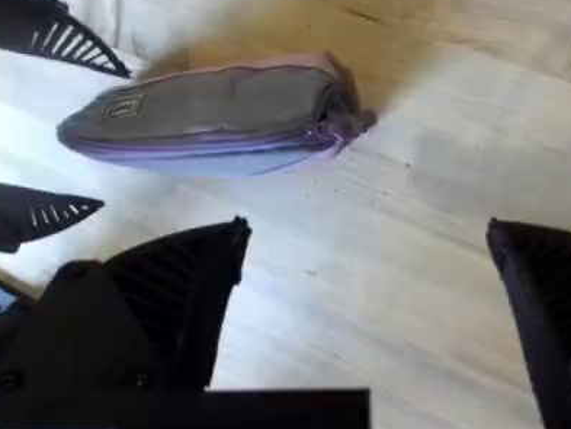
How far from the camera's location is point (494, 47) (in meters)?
0.344

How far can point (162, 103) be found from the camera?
0.411m

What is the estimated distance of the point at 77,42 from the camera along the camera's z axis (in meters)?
0.379

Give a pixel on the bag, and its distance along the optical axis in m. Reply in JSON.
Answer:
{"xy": [207, 117], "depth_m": 0.377}

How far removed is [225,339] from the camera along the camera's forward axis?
1.708 ft

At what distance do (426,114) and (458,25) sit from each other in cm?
6.5

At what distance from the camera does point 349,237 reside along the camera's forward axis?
17.07 inches

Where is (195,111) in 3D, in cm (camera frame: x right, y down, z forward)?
(-6.2, -7.3, 38.8)

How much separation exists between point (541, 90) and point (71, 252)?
1.561 feet

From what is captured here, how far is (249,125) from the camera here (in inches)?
14.04

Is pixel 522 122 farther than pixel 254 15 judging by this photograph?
No

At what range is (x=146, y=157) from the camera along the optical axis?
385 millimetres

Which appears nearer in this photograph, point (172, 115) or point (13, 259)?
point (172, 115)

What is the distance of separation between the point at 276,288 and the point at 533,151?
24.7 cm

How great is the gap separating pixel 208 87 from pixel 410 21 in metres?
0.156

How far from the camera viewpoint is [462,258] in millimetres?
393

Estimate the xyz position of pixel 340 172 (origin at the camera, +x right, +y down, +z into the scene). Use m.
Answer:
(0.045, -0.034, 0.422)
